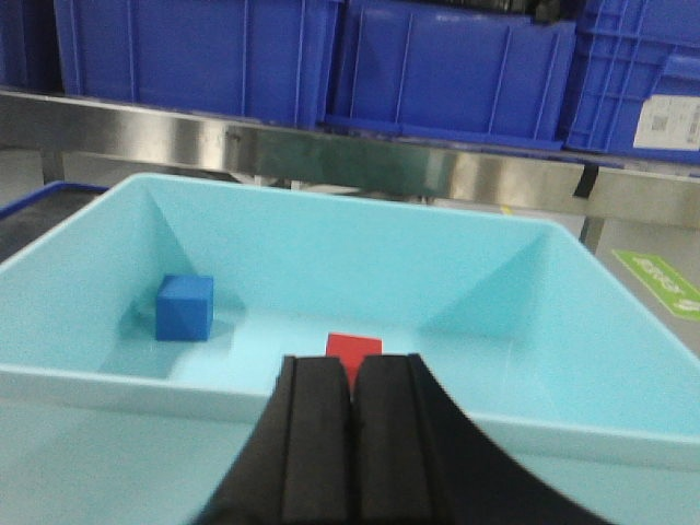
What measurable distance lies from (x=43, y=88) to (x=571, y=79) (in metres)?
0.73

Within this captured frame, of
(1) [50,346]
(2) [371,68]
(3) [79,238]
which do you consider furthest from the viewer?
(2) [371,68]

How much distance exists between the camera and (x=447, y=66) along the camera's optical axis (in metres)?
0.77

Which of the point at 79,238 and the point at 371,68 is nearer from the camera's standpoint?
the point at 79,238

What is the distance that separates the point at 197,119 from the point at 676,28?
0.66m

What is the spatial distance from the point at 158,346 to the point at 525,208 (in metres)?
0.44

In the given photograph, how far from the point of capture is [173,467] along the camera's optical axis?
0.20 m

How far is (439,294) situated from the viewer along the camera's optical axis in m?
0.42

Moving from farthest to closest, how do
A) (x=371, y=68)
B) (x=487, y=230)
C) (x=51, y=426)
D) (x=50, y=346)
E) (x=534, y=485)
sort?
(x=371, y=68) → (x=487, y=230) → (x=50, y=346) → (x=51, y=426) → (x=534, y=485)

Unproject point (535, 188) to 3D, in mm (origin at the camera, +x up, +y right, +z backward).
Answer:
(64, 216, -632)

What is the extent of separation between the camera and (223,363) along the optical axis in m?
0.36

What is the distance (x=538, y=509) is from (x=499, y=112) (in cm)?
78.3

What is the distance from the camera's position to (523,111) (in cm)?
79.2

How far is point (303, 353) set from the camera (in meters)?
0.38

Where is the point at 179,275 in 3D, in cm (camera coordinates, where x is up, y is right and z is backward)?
(-2.3, -12.3, -39.3)

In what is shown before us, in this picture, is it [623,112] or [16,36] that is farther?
[623,112]

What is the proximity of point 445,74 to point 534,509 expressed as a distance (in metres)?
0.77

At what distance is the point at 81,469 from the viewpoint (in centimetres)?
20.0

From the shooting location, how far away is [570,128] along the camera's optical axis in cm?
80.8

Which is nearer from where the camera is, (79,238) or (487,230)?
(79,238)

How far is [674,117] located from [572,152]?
0.554 ft

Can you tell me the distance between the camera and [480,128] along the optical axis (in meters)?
0.80

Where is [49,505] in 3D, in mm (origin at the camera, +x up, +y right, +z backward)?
(-101, -115, -208)
